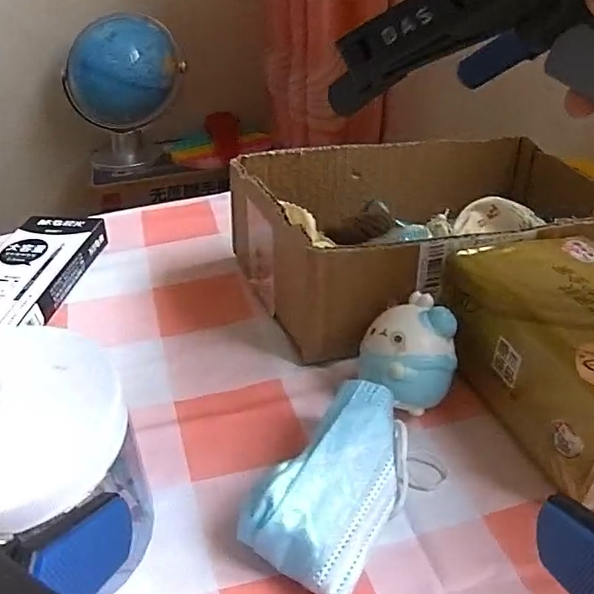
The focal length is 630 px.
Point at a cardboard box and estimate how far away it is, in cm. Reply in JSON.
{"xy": [342, 283], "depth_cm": 30.0}
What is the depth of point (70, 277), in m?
0.384
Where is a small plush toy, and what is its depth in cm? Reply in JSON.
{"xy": [414, 355], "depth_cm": 27.7}
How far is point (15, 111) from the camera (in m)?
1.060
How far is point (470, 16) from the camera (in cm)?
19.8
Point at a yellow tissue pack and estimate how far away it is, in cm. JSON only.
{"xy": [586, 342], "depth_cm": 25.0}
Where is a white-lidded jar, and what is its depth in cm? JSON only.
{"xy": [2, 430], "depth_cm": 18.9}
